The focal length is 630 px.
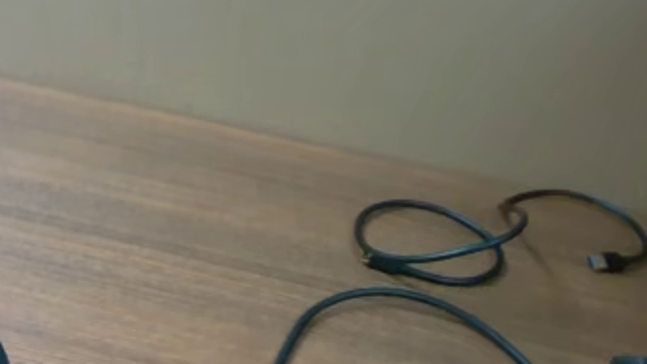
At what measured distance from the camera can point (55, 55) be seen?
62.6cm

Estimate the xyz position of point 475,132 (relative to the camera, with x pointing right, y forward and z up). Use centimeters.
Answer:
(15.0, 62.4, 4.9)

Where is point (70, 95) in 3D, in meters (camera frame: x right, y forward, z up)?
(-0.258, 0.632, 0.088)

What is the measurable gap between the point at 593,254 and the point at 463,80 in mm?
196

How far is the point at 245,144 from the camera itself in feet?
1.989

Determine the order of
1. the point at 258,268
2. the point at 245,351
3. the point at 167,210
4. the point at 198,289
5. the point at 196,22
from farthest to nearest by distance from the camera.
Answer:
the point at 196,22, the point at 167,210, the point at 258,268, the point at 198,289, the point at 245,351

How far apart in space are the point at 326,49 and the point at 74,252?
1.000ft

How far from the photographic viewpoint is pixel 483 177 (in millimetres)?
644

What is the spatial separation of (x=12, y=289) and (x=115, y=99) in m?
0.311

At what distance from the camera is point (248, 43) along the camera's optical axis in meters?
0.603

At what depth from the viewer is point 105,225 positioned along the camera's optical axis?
0.446 metres

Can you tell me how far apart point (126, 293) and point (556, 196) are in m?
0.437

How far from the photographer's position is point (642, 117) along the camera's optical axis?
23.67 inches

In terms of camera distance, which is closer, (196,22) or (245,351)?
(245,351)

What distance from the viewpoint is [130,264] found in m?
0.414

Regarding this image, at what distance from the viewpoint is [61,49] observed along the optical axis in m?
0.623

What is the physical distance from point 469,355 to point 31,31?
0.513 m

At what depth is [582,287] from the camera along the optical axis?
49.3 centimetres

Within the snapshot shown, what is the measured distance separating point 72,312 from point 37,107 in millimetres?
302

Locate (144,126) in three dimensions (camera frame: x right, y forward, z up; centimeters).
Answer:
(-17.2, 60.0, 5.3)

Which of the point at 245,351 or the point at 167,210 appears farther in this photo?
the point at 167,210

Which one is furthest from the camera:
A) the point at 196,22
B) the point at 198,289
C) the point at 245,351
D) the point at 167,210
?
the point at 196,22
